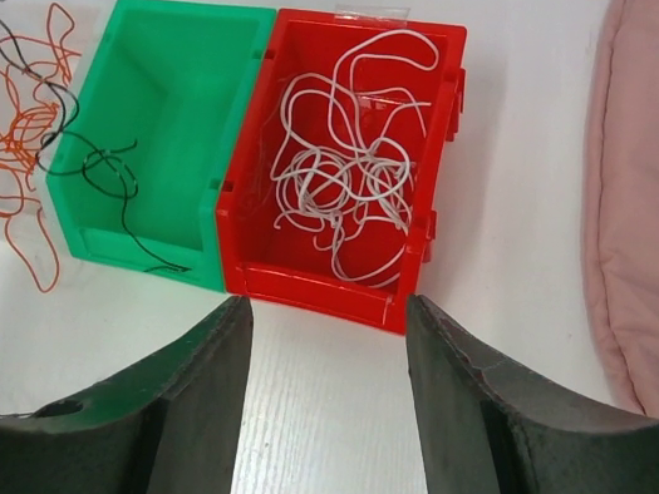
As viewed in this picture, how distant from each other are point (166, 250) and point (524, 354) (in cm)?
23.4

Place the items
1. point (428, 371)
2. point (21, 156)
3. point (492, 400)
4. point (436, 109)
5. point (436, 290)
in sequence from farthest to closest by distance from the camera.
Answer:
1. point (21, 156)
2. point (436, 290)
3. point (436, 109)
4. point (428, 371)
5. point (492, 400)

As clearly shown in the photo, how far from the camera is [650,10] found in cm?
35.2

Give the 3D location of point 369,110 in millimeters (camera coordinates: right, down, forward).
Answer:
(29, -97, 386)

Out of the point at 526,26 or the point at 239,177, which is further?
the point at 526,26

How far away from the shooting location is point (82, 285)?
1.335 feet

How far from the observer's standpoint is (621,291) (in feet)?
1.041

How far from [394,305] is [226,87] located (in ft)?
0.753

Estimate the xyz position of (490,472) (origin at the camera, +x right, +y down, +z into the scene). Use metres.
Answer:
(0.021, 0.029, 0.069)

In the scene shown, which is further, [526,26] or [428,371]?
[526,26]

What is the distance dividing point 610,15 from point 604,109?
0.252 feet

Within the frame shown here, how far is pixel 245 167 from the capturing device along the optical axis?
1.051ft

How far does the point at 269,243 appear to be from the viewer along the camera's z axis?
36.8 cm

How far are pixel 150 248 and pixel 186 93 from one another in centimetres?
14.6

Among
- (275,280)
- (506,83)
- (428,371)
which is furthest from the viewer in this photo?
(506,83)

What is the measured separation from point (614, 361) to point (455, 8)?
0.901 ft

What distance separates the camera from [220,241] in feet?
1.067

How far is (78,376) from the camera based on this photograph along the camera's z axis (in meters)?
0.387

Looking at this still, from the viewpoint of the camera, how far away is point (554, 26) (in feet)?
1.272

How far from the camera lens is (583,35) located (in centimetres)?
38.1

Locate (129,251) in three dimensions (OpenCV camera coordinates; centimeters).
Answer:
(-13.3, 0.3, 36.2)

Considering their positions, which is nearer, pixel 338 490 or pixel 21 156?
pixel 338 490

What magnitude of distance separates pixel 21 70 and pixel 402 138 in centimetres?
30.8
